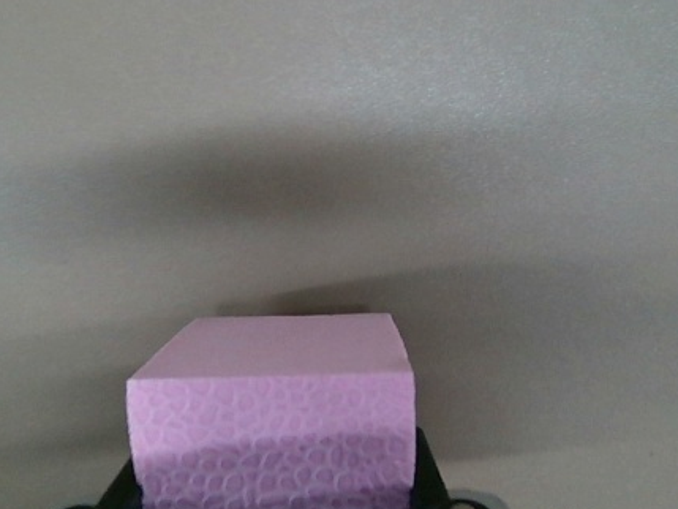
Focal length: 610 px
Input: How much distance separates the camera from the point at [231, 457]?
Output: 12.6cm
Input: What's the distance from my viewpoint to the point at [659, 138]?
Output: 18.8cm
Input: The point at [193, 260] to the point at [312, 332], how far?
Output: 5.9cm
Input: The point at [312, 332] and the point at [653, 413]: which of them is farther from the lens?
Output: The point at [653, 413]
